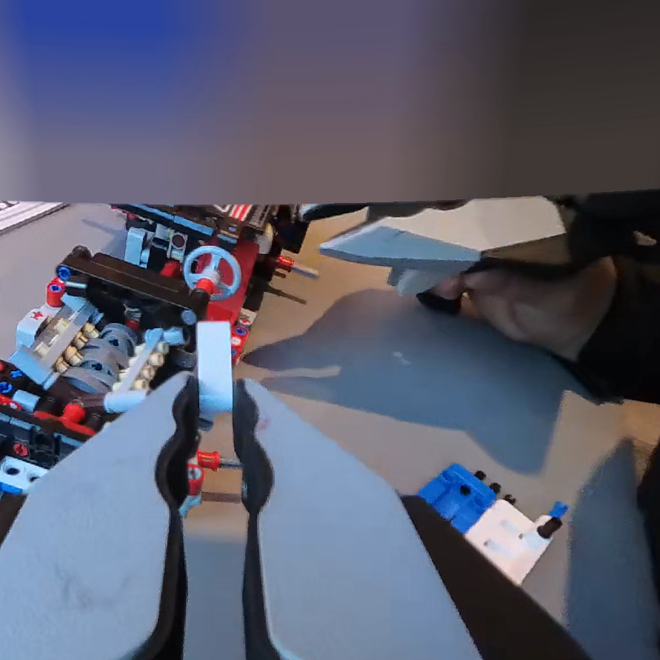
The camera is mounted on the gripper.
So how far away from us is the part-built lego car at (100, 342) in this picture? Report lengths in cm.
21.1 cm
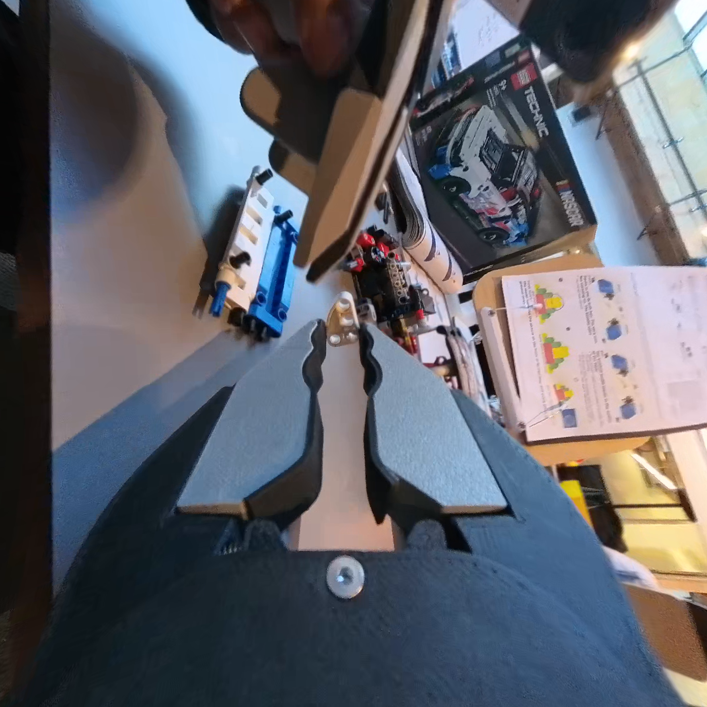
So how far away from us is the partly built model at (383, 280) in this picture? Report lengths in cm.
28.8 cm
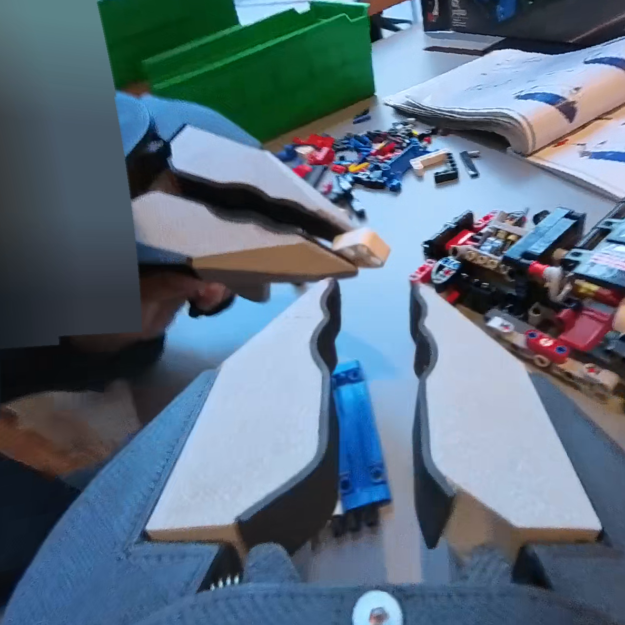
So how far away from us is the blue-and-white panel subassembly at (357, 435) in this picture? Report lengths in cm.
21.9 cm
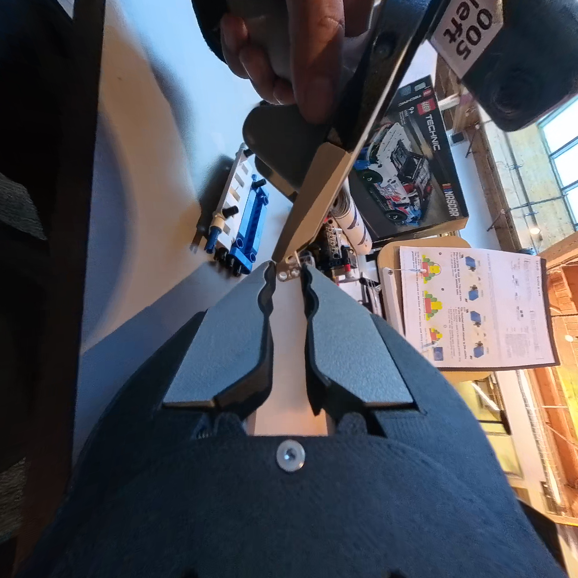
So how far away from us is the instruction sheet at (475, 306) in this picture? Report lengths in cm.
57.6 cm
